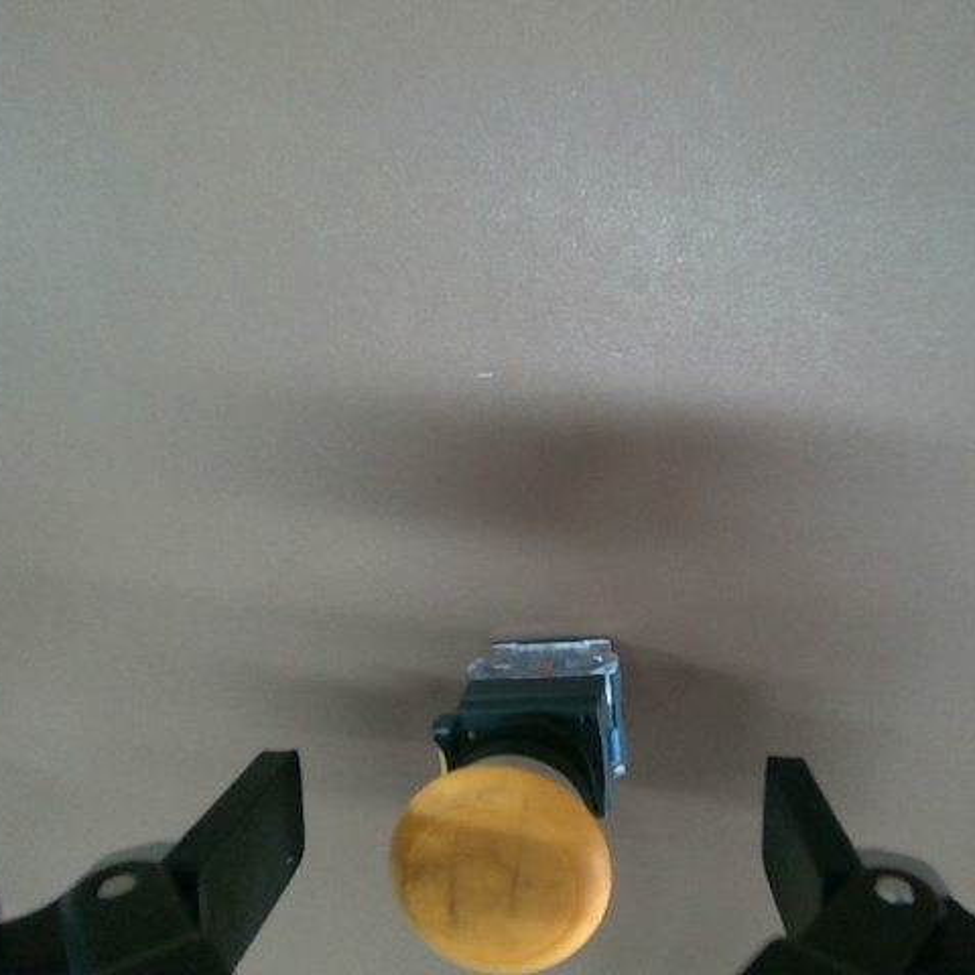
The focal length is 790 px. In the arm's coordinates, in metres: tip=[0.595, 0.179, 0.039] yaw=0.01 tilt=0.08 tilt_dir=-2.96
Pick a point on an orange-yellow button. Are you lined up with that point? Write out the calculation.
Orange-yellow button: at (500, 874)
Spot straight below the gripper: (540, 776)
Offset right in the image ≈ -0.002 m
Offset up in the image ≈ 0.001 m
Image right, in the arm's axes = (cos(yaw), sin(yaw)) = (cos(0.01), sin(0.01)) = (1.000, 0.010)
Image up, in the arm's axes = (-sin(yaw), cos(yaw)) = (-0.010, 1.000)
Move = offset right × image right + offset up × image up = -0.002 × (1.000, 0.010) + 0.001 × (-0.010, 1.000) = (-0.002, 0.001) m
Target = tip + move = (0.595, 0.179) + (-0.002, 0.001) = (0.593, 0.180) m
Distance to move = √((-0.002)² + 0.001²) = 0.002 m
Lined up (within 0.02 m)? 0.002 < 0.02, so yes
